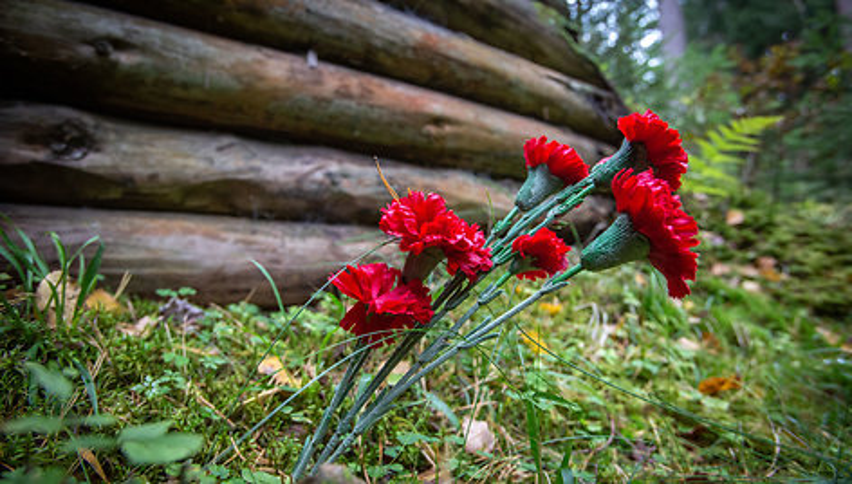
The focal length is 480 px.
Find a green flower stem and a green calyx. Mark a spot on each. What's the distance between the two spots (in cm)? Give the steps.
Green flower stem: pixel (446, 356), depth ≈ 23.9 cm
Green calyx: pixel (616, 246), depth ≈ 22.5 cm
Gap across the image ≈ 9.7 cm
Depth gap = 23.9 - 22.5 = 1.4 cm
Distance = √(gap across the image² + depth gap²) = √(9.7² + 1.4²) = 9.8 cm
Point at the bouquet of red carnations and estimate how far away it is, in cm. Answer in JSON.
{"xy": [509, 255], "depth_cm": 24.0}
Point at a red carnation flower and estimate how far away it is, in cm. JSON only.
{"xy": [659, 226], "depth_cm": 20.9}
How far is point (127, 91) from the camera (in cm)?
49.5
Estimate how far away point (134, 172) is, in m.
0.498
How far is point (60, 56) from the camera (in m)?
0.455
